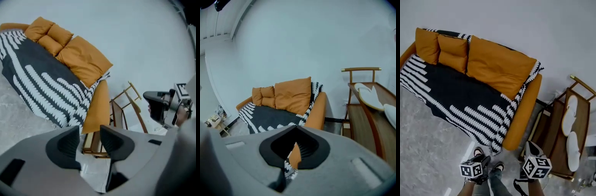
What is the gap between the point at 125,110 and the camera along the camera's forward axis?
1.02 m

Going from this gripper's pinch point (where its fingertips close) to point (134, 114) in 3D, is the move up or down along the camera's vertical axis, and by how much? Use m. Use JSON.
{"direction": "down", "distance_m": 0.236}

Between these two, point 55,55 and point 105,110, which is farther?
point 55,55

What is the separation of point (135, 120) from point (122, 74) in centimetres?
74.2

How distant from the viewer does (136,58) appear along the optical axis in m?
0.60

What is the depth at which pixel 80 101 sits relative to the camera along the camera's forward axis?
379 mm

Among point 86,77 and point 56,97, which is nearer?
point 56,97

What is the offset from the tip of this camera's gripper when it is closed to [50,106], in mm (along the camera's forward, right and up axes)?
(123, -233, 10)

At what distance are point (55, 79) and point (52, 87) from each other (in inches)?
3.21

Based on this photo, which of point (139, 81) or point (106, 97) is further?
point (139, 81)

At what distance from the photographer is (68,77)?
424 mm

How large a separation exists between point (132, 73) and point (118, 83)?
0.23 meters

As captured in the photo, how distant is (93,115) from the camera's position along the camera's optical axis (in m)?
0.28

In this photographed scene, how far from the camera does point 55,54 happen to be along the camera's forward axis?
0.43 m

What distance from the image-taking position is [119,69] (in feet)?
2.31

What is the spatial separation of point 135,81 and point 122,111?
1.619ft

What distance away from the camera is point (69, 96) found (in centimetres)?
32.5

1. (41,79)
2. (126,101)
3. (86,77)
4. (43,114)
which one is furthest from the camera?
(126,101)

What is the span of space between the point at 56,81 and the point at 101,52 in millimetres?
510

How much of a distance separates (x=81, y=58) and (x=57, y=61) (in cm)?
23.8

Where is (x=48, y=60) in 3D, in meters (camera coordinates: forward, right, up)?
(0.335, -0.408, 0.329)

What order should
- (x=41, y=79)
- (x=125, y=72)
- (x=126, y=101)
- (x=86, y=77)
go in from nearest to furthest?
(x=41, y=79) → (x=86, y=77) → (x=125, y=72) → (x=126, y=101)

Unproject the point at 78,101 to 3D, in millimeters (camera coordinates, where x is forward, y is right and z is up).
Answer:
(355, -123, -26)

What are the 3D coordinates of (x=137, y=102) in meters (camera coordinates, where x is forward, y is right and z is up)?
(0.909, 0.675, -0.080)

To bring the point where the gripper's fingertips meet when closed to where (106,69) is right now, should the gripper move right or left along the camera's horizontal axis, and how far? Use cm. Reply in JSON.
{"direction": "right", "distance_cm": 9.9}

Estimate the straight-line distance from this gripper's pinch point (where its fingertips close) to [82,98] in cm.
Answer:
33.0

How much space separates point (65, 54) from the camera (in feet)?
1.42
